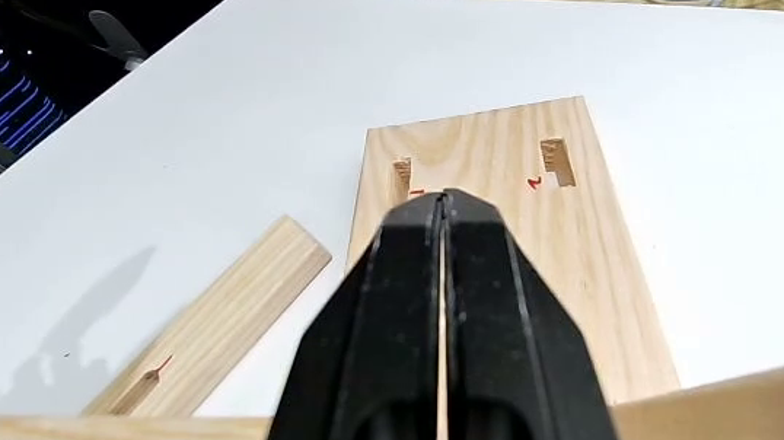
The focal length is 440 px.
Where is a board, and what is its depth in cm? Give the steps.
Pixel: (178, 369)
Opposite edges: (185, 310), (236, 362)
Apparent size = sqrt((236 - 185)**2 + (362 - 310)**2) = 73 px
Physical size ~ 3.5 cm
Depth = focal length * physical size / apparent size = 440 * 3.5 / 73 = 21.1 cm
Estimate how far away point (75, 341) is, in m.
0.229
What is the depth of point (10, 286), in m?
0.266
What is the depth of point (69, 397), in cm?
21.0
